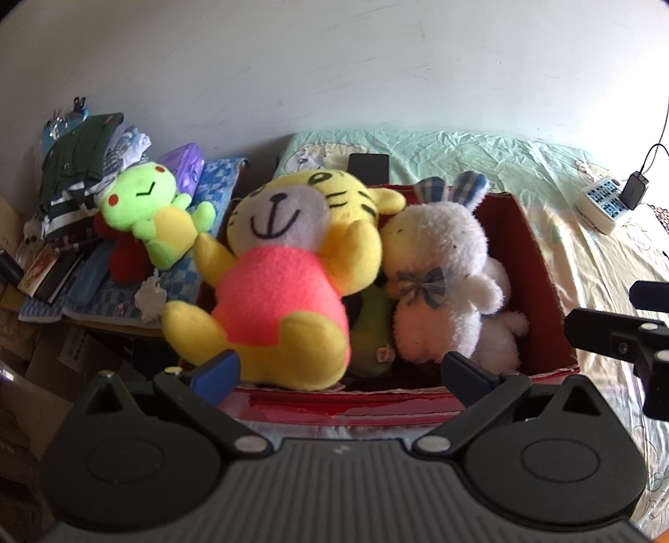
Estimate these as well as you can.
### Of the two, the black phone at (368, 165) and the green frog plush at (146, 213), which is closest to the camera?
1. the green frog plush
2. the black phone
1

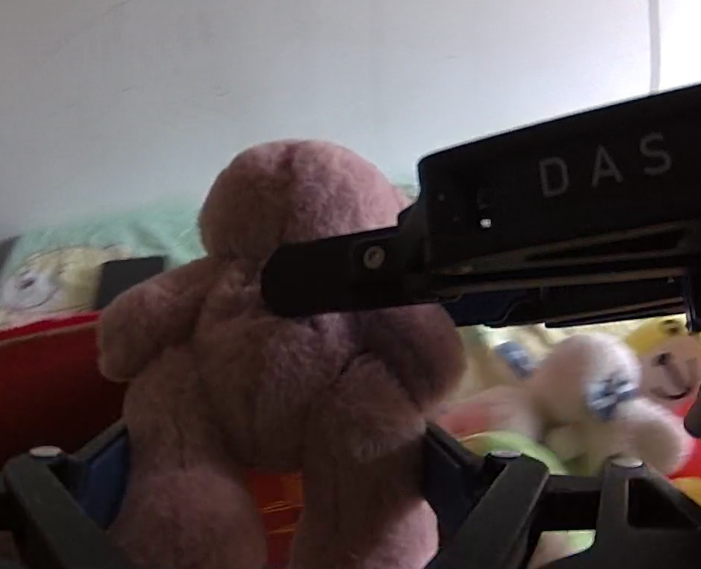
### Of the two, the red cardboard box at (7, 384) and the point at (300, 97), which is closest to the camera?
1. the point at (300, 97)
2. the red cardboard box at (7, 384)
2

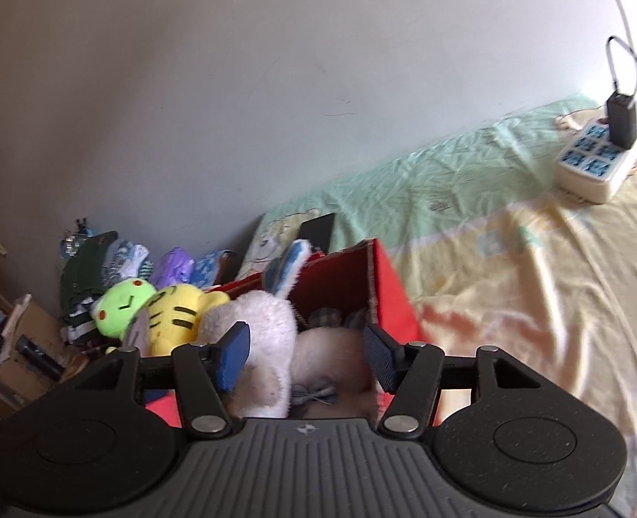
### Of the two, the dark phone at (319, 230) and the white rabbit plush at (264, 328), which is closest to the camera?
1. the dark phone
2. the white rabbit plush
2

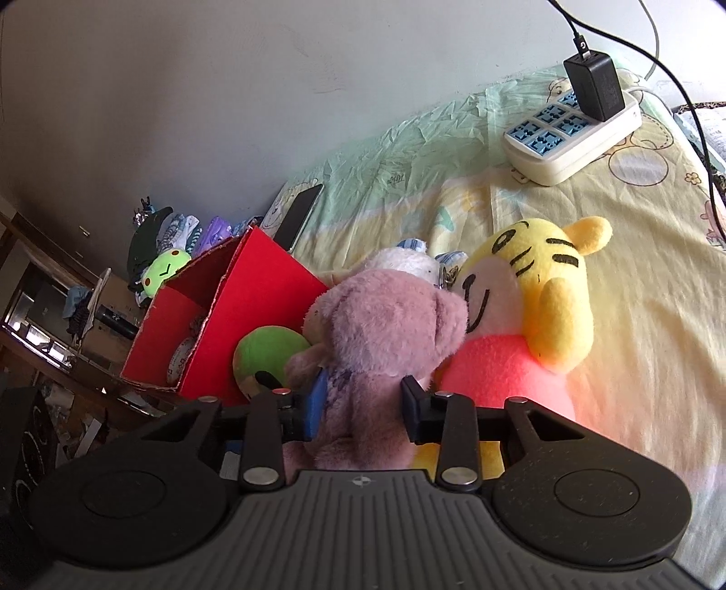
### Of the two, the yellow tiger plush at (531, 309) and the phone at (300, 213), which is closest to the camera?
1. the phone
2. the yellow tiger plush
2

